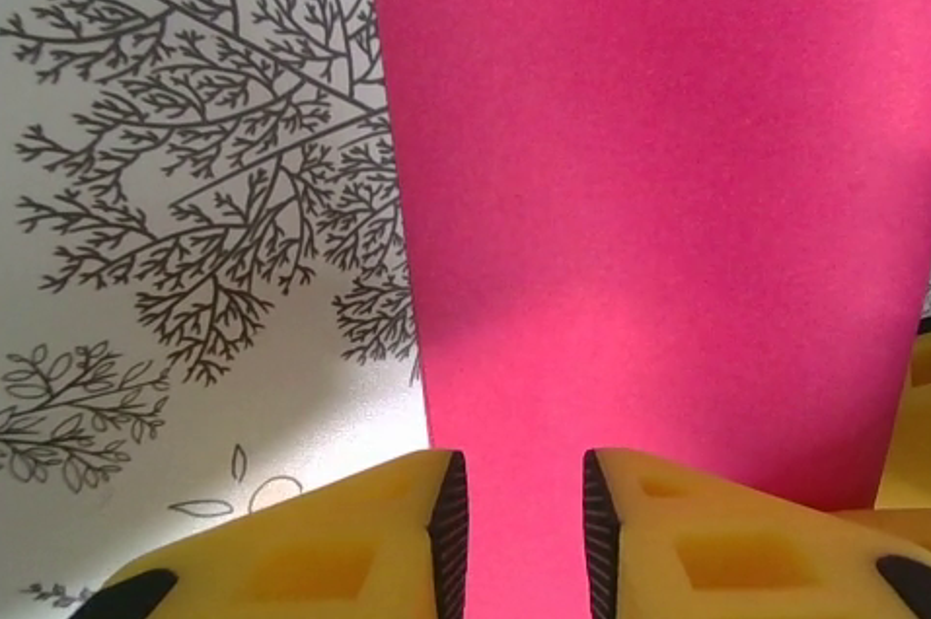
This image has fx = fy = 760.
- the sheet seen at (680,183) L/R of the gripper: right
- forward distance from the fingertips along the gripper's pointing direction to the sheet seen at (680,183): 1.1 inches
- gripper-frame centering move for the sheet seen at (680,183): 0.9 inches to the right / 1.1 inches up
